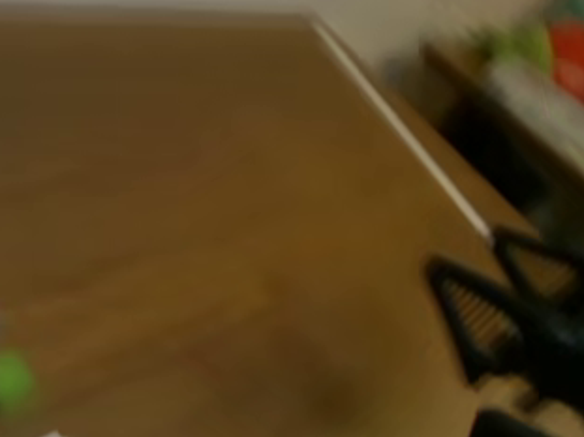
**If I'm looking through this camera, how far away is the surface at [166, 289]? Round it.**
About 0.52 m from the camera.

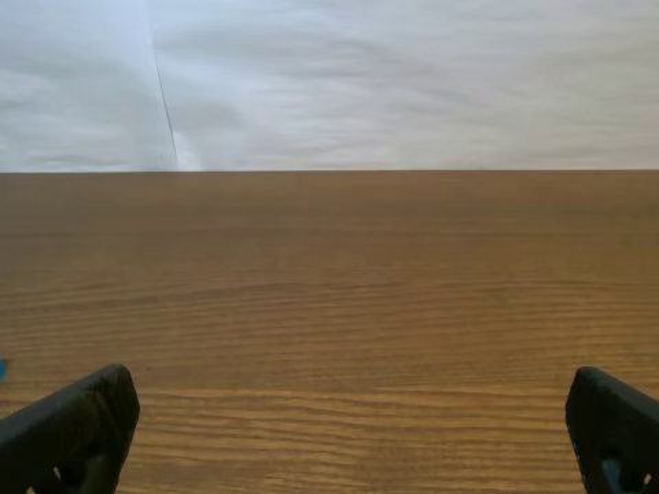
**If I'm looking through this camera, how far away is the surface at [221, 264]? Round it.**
About 0.45 m from the camera.

